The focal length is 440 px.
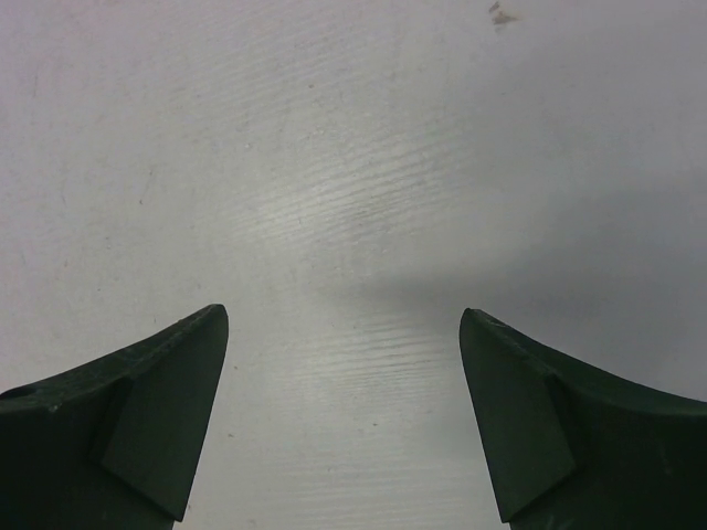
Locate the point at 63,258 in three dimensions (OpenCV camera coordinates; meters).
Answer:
(-0.178, -0.003, 0.266)

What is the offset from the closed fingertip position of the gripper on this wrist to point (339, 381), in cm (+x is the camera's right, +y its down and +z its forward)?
(-0.3, 4.2, 7.3)

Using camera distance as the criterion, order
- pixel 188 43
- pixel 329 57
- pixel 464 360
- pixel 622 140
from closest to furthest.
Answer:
pixel 464 360
pixel 622 140
pixel 329 57
pixel 188 43

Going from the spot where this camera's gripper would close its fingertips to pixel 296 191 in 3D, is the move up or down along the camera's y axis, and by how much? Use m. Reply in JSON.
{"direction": "up", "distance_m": 0.055}

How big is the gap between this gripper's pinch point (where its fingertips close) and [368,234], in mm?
69

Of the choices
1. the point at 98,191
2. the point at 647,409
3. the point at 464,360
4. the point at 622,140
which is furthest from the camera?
the point at 98,191

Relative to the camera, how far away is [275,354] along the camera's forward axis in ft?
0.759

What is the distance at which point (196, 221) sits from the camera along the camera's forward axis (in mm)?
236

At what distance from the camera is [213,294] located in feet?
0.781

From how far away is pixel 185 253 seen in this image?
0.240 meters

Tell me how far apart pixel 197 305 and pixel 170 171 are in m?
0.075

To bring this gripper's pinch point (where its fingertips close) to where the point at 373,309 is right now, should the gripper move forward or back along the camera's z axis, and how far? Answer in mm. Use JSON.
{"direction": "forward", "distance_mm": 64}

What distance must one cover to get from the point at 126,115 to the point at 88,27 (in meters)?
0.055

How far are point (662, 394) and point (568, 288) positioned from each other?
11.8 cm

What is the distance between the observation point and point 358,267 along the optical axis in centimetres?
21.3

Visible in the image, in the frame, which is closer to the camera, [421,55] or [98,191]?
[421,55]

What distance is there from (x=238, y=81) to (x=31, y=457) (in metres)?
0.201

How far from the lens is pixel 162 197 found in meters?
0.240

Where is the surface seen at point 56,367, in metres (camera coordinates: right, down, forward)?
(-0.190, 0.067, 0.278)

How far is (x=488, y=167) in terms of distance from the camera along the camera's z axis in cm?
19.0

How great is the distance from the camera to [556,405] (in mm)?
82

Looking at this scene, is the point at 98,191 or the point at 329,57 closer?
the point at 329,57

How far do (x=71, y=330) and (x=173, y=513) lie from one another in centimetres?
21.3

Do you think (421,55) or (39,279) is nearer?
(421,55)

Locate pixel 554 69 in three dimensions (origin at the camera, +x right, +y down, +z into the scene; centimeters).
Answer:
(8.4, -8.1, 17.9)

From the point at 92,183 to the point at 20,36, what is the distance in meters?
0.098

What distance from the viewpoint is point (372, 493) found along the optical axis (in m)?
0.225
